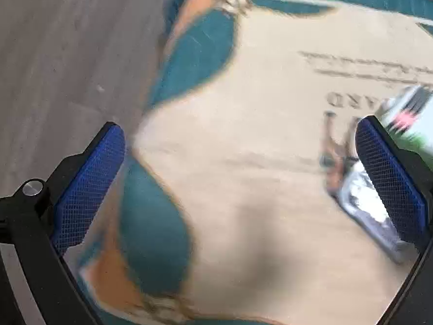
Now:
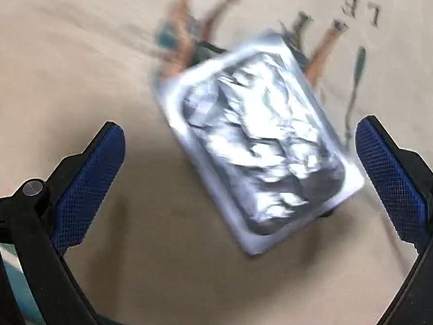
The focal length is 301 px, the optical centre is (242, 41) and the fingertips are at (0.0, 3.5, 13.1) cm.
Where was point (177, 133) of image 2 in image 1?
[350, 213]
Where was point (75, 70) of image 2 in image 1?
[271, 198]
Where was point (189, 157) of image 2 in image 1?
[358, 223]
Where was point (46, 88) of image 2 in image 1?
[251, 215]
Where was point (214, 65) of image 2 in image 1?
[358, 167]
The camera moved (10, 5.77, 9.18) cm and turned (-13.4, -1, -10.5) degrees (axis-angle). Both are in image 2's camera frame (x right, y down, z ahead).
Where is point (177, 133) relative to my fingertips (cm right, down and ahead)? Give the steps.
In image 1: (350, 213)
Lens distortion: too large to triangulate
Depth by eye ≈ 13.9 cm
Right of the camera ≈ -3.2 cm
Down from the camera ≈ 4.5 cm
Offset = (right, down, depth) - fingertips = (-3.2, 4.5, 13.9) - (0.0, 3.5, 13.1) = (-3.2, 1.0, 0.8) cm
Between the fingers? maybe
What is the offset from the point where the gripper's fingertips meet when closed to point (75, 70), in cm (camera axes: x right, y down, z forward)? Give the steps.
In image 1: (271, 198)
Lens distortion: too large to triangulate
Depth by eye ≈ 14.6 cm
Right of the camera ≈ -9.1 cm
Down from the camera ≈ 1.6 cm
Offset = (right, down, depth) - fingertips = (-9.1, 1.6, 14.6) - (0.0, 3.5, 13.1) = (-9.1, -1.9, 1.5) cm
Between the fingers? no
